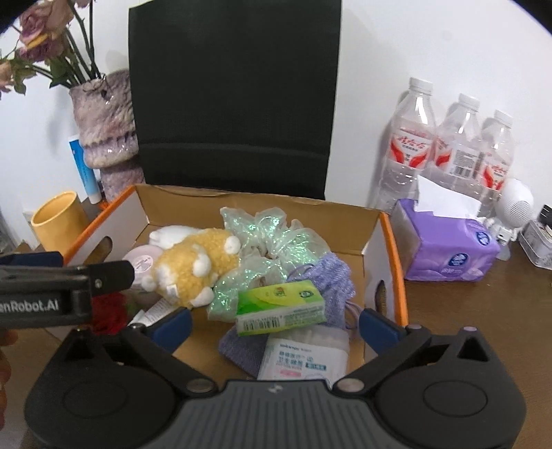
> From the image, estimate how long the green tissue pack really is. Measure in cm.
6.4 cm, roughly.
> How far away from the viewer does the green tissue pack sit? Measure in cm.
Depth: 18.0 cm.
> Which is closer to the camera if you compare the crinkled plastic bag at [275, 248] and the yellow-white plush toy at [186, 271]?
The yellow-white plush toy is closer.
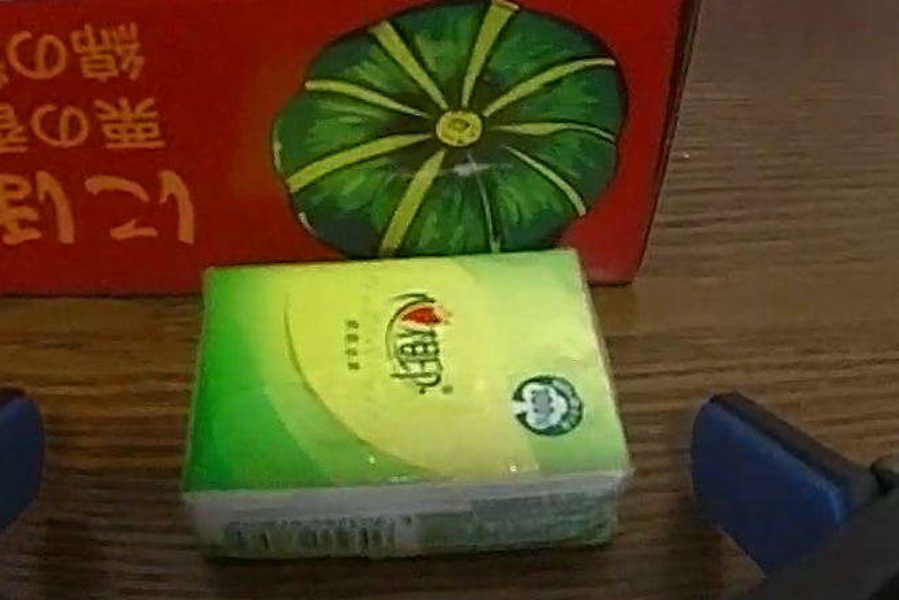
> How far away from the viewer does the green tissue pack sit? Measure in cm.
Depth: 14.7 cm.
